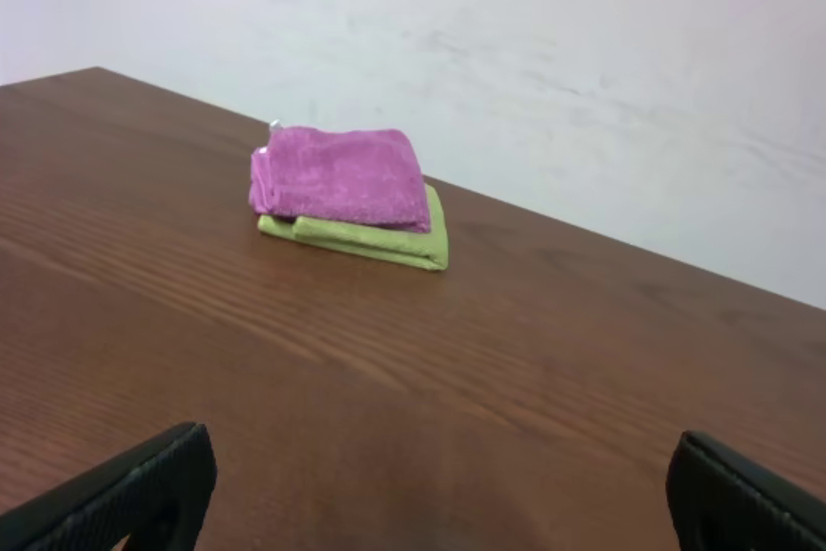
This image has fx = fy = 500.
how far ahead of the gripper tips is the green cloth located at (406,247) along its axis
Roughly 33.3cm ahead of the tips.
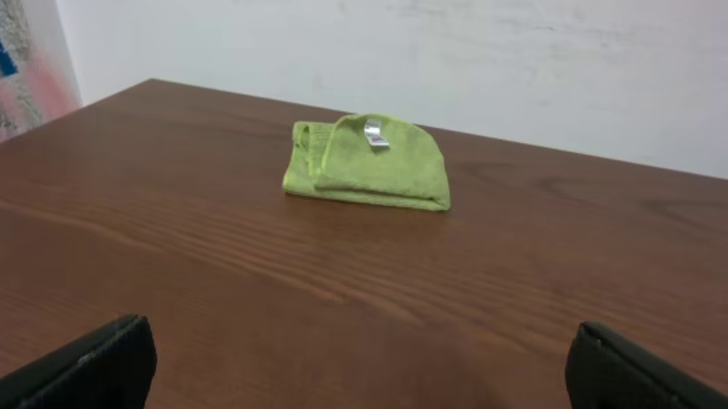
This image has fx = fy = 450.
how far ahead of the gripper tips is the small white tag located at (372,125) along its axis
Roughly 40.5cm ahead of the tips.
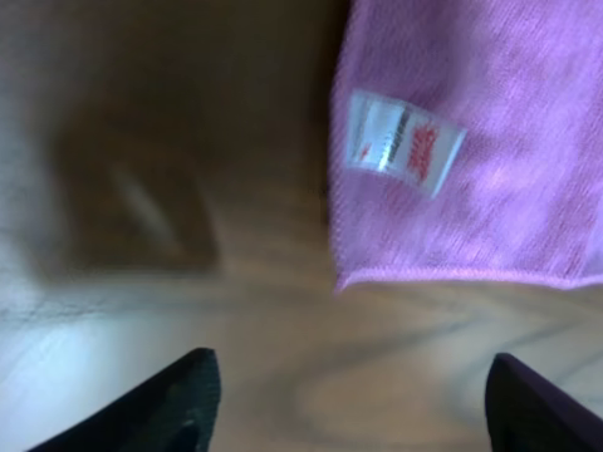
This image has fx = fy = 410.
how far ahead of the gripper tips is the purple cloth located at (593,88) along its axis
Roughly 10.3cm ahead of the tips.
